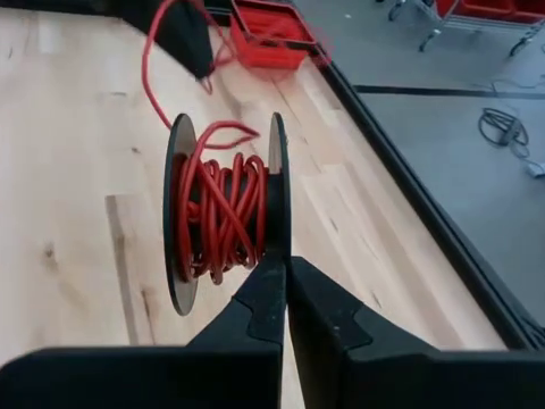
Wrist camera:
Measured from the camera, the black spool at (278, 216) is 0.119 metres away.
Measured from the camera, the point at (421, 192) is 0.475 metres away.
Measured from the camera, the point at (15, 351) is 0.249 metres away.
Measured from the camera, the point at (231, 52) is 0.565 metres away.
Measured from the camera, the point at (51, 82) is 0.411 metres away.
